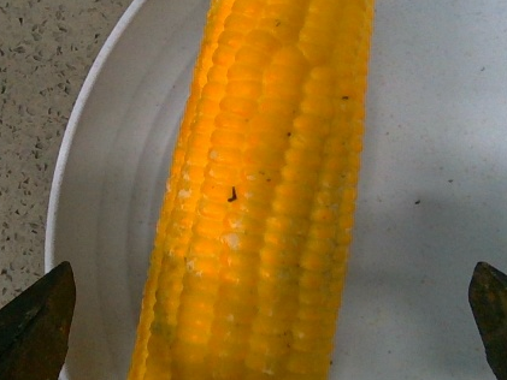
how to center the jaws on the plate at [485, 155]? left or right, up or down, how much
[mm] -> 67 millimeters right, 4 millimeters up
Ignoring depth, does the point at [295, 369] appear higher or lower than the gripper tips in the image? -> Lower
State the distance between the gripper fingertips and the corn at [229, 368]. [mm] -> Around 20 millimeters
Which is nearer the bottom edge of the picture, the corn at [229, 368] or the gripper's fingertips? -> The corn at [229, 368]
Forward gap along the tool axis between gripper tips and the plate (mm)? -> Around 44 millimeters
